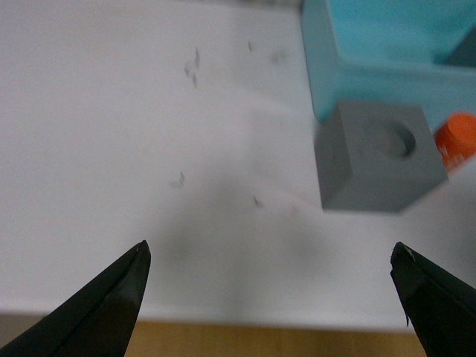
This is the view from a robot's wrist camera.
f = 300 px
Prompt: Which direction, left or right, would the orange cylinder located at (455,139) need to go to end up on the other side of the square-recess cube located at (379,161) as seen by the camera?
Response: left

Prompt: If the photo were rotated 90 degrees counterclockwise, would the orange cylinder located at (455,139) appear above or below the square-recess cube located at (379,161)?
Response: above

